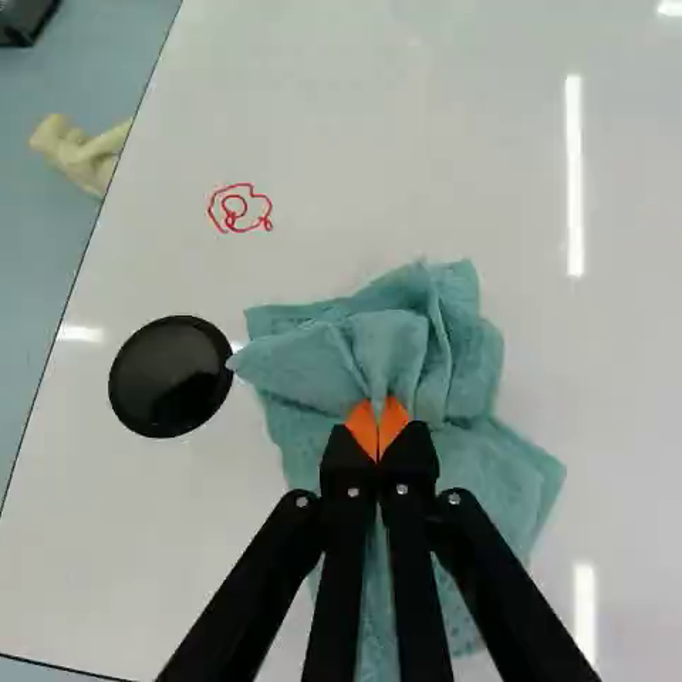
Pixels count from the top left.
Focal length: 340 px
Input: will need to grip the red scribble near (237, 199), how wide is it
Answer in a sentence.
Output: The true width of the red scribble near (237, 199) is 53 millimetres.
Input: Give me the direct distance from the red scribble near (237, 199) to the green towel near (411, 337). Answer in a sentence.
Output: The segment joining the red scribble near (237, 199) and the green towel near (411, 337) has a length of 211 millimetres.
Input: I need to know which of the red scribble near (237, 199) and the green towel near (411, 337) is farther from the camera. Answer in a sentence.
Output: Ranking the red scribble near (237, 199) and the green towel near (411, 337) by depth, the farther comes out as the red scribble.
